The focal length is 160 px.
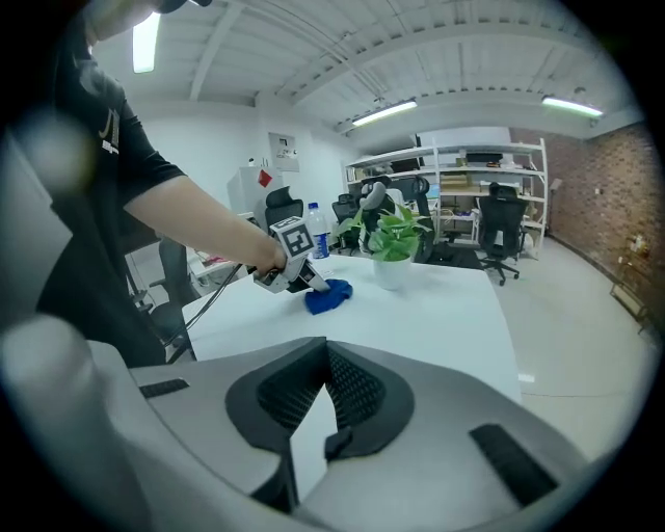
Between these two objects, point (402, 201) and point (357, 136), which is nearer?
point (402, 201)

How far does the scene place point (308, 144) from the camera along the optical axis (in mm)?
2320

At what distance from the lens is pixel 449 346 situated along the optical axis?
0.661 ft

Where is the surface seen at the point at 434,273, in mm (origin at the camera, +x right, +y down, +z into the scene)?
(312, 36, 424)

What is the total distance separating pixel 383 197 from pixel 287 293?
128.7cm

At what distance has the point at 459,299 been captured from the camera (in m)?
0.29

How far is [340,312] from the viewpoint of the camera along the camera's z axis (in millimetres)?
336

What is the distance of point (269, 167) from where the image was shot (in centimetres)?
152.2

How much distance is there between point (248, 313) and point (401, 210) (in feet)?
1.48

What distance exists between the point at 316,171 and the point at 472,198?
3.15m

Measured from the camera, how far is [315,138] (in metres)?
2.44

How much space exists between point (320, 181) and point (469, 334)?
2998 mm

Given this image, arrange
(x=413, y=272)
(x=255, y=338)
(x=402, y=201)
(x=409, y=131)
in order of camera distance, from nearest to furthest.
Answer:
(x=255, y=338) < (x=413, y=272) < (x=402, y=201) < (x=409, y=131)

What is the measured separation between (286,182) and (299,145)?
0.72 m

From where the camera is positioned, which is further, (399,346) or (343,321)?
(343,321)

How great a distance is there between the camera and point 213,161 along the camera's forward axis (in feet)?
4.68

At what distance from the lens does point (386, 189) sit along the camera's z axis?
132.6 cm

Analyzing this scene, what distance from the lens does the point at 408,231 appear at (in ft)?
1.08

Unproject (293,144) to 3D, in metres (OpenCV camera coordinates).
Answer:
(-0.600, -1.835, 2.088)

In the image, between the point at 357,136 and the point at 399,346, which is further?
the point at 357,136

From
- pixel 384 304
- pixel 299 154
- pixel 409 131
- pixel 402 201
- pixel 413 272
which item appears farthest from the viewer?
pixel 409 131

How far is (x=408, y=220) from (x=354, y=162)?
349.3 cm

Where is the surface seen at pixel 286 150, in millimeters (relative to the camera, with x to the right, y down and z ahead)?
(-686, -1683, 2018)
